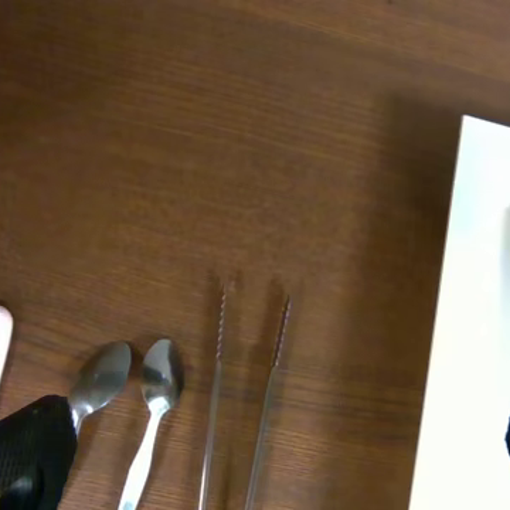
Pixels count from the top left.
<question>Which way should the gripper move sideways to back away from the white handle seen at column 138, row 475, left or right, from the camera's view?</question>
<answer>right</answer>
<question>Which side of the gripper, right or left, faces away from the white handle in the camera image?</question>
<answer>right</answer>
